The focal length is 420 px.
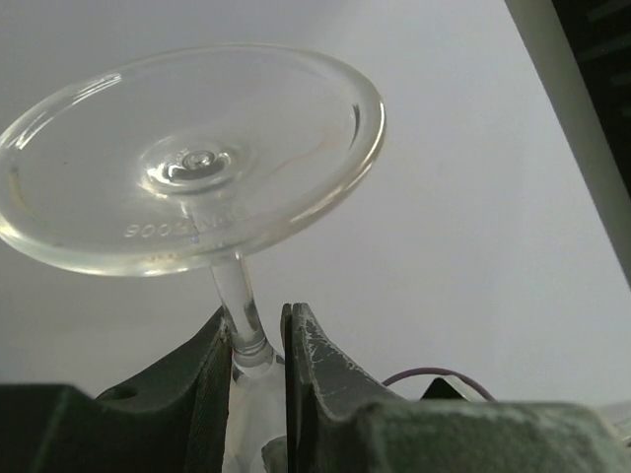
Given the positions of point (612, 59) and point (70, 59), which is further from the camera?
point (612, 59)

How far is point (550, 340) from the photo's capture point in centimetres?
66.2

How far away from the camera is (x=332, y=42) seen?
23.54 inches

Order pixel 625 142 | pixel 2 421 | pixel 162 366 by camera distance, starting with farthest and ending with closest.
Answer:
pixel 625 142 > pixel 162 366 > pixel 2 421

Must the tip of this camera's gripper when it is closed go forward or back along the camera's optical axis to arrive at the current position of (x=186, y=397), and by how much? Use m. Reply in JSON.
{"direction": "back", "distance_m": 0.073}

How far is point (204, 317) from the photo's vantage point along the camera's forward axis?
635 millimetres

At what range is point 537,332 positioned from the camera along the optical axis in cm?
66.0

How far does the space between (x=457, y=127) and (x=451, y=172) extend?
0.07 m

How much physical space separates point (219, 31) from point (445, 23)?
1.038 ft

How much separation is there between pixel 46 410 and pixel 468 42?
0.68 m

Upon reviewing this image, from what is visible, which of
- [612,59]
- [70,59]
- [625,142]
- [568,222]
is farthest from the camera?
[625,142]

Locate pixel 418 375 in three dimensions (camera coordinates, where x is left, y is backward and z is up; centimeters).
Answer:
(-15.8, -66.2, -21.6)

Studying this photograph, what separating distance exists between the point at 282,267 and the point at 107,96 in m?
0.54

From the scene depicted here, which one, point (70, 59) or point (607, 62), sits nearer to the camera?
point (70, 59)

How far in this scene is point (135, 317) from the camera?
0.63 m

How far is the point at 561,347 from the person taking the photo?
0.67 metres

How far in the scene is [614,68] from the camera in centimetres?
179.0

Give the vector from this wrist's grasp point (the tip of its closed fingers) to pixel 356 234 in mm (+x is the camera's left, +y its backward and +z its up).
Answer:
(-75, -483, 30)

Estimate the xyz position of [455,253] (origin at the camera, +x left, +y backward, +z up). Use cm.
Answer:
(-20.5, -64.0, -2.6)

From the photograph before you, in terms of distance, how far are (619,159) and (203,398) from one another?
240.8cm

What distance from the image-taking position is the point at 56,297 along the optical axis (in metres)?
0.62

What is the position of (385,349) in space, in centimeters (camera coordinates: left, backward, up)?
(-10.6, -65.3, -17.3)

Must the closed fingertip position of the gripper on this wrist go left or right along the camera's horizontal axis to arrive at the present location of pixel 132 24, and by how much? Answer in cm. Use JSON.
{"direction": "left", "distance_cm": 24.3}

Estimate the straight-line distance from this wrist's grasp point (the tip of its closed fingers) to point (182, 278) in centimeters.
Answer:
51.4

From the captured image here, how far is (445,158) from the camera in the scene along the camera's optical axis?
62.3cm

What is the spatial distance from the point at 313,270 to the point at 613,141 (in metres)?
1.97
